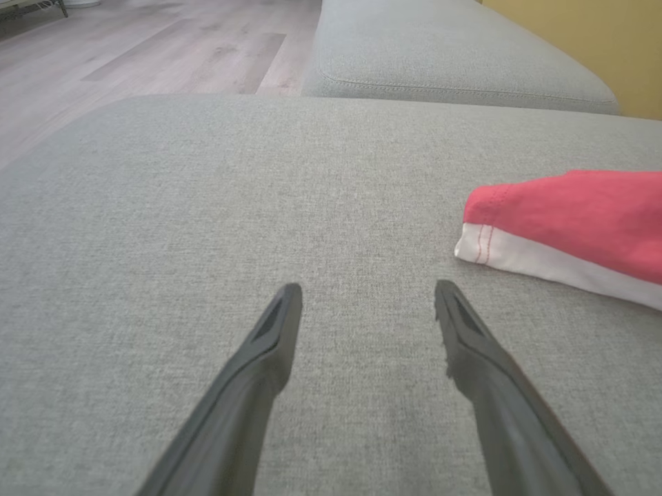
* **camera range to the surface at (85,428) (cm):** 12.9
* **the surface at (21,74) vs the surface at (91,452) closest:** surface at (91,452)
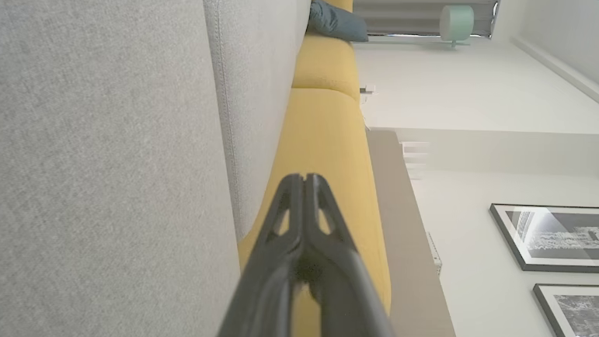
* **camera range to the surface at (57,100) (cm):** 16.9
* **the surface at (460,37) vs the surface at (271,39) closest:** surface at (271,39)
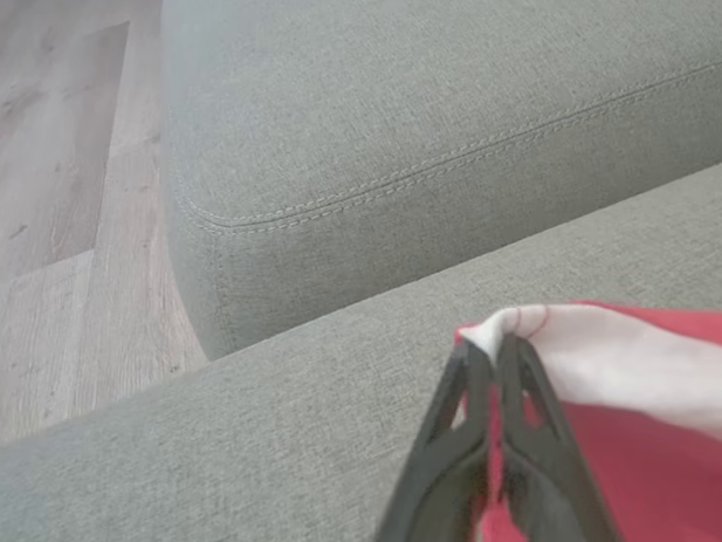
* **camera range to the surface at (290,324) (cm):** 35.4
* **the surface at (74,167) vs the surface at (332,368) closest:** surface at (332,368)
